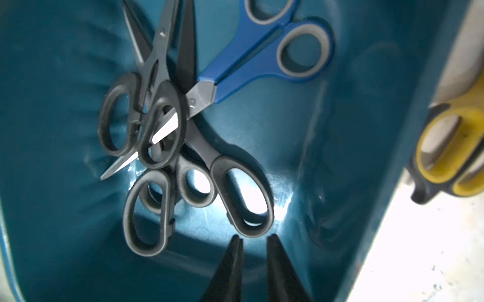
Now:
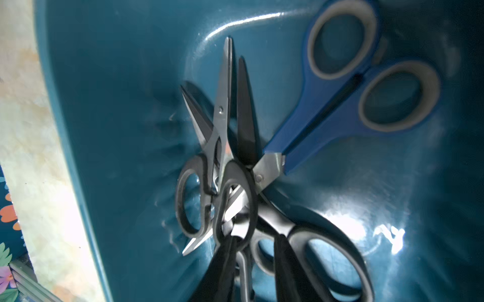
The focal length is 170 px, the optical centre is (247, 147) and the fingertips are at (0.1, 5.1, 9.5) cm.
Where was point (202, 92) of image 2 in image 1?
[146, 13]
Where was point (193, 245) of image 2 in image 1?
[114, 169]
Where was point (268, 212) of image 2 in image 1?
[196, 139]
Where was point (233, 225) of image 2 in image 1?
[161, 152]
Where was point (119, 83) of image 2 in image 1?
out of view
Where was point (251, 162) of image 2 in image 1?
[186, 89]
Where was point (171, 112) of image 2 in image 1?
[109, 23]
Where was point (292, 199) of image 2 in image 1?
[219, 134]
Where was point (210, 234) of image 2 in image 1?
[135, 156]
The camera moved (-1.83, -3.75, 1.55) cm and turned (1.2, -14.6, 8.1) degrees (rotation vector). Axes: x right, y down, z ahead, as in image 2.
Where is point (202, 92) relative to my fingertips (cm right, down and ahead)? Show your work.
Match in image 1: (146, 13)
Lens distortion: small, but non-square pixels can throw off triangulation
Depth by eye ≈ 11.1 cm
Right of the camera ≈ -2.9 cm
Down from the camera ≈ -3.4 cm
Offset = (right, down, depth) - fingertips = (-2.9, -3.4, 11.1) - (0.1, 5.1, 9.5) = (-3.0, -8.5, 1.6) cm
Between the fingers? no
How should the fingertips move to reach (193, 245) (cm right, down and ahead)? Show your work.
Match in image 1: (114, 169)
Lens distortion: small, but non-square pixels can throw off triangulation
Depth by eye ≈ 12.0 cm
Right of the camera ≈ -3.8 cm
Down from the camera ≈ 6.5 cm
Offset = (right, down, depth) - fingertips = (-3.8, 6.5, 12.0) - (0.1, 5.1, 9.5) = (-3.9, 1.4, 2.5) cm
Between the fingers? no
